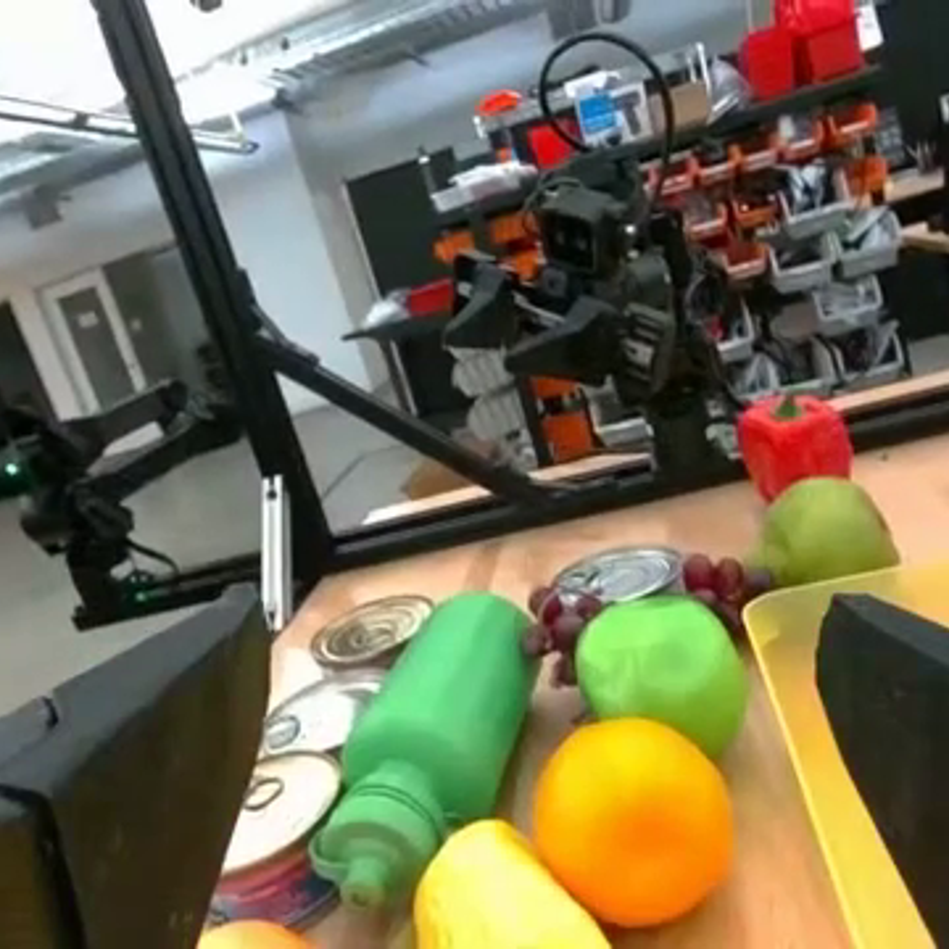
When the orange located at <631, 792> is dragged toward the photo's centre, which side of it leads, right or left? left
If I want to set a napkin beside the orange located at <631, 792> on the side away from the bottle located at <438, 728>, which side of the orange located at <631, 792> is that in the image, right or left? right
